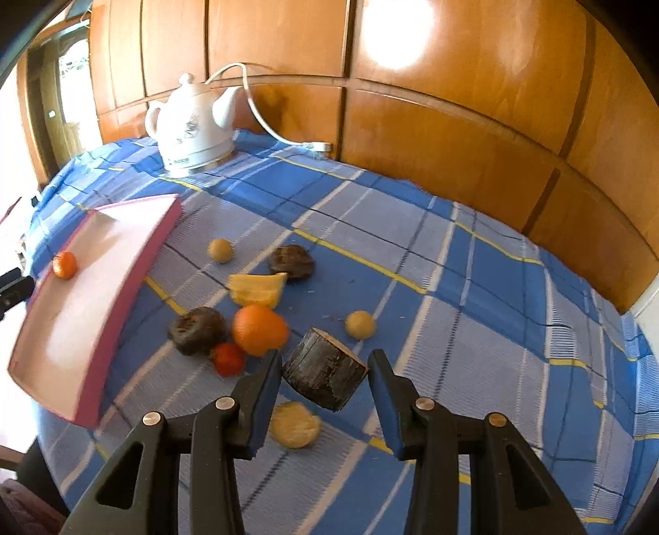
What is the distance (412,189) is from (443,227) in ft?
0.323

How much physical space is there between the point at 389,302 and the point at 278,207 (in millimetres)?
191

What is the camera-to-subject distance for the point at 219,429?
0.065m

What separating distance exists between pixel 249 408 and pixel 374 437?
4.87 inches

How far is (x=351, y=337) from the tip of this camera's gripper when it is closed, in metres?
0.088

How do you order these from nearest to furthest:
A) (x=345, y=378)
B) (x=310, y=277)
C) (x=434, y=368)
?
1. (x=345, y=378)
2. (x=434, y=368)
3. (x=310, y=277)

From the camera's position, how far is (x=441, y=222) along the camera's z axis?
0.331 meters

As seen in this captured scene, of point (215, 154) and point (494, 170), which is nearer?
point (494, 170)

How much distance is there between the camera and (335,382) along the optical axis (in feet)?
0.340

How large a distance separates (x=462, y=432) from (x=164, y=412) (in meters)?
0.196

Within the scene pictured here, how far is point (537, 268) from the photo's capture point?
275mm

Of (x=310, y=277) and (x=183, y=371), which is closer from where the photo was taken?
(x=183, y=371)

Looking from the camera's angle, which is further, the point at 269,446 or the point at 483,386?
the point at 483,386

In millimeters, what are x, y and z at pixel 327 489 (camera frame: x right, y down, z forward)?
(2, 137, 132)

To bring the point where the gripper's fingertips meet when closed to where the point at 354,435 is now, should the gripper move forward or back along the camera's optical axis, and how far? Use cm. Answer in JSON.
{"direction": "forward", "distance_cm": 3.0}

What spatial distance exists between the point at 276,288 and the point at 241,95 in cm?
51.5

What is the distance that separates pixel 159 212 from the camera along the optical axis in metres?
0.296

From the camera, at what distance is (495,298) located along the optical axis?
0.821 feet

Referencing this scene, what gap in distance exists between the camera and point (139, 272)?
214mm

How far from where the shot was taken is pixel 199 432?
0.201 feet

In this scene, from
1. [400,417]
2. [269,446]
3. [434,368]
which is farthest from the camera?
[434,368]

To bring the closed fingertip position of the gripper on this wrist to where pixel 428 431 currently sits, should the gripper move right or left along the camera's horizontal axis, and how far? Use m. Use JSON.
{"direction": "right", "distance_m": 0.030}

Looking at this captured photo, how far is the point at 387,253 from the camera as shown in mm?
281

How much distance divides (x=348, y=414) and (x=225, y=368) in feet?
0.314

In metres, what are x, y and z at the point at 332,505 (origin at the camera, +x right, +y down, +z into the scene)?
(0.005, 0.146, 0.123)

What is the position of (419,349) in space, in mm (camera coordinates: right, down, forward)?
(84, 55, 208)

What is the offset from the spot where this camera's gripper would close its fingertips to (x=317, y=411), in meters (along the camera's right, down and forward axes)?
(-0.006, 0.055, 0.042)
